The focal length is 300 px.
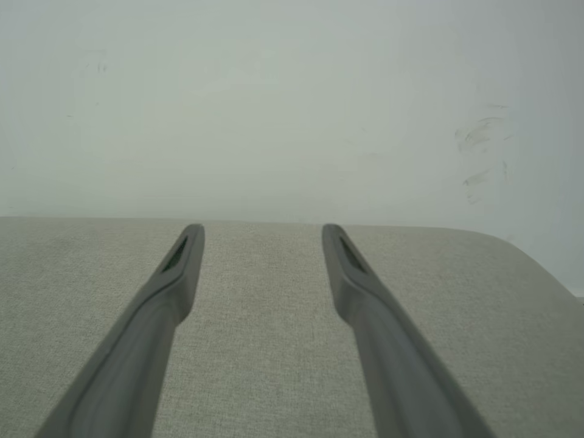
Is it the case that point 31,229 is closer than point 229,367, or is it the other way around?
point 229,367

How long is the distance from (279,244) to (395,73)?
15.02 inches

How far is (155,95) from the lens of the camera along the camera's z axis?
22.24 inches

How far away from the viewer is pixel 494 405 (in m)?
0.24

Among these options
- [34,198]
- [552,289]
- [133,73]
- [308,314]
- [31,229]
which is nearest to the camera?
[308,314]

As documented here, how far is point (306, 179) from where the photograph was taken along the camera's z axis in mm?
646

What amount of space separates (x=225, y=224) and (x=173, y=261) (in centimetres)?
41.0

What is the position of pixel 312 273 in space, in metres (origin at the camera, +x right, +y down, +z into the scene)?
(0.024, 0.067, 0.370)

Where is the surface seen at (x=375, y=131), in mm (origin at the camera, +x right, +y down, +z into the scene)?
(161, -172, 598)

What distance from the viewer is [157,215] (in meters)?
0.69

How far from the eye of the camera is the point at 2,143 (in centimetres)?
61.1

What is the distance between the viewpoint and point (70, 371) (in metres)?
0.24

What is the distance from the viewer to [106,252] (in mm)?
393

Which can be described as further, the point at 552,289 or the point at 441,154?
the point at 441,154

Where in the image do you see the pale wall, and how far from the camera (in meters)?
[479, 152], 0.615 meters

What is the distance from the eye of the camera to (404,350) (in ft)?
0.21

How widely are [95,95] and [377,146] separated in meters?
0.59

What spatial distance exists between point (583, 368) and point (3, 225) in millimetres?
827
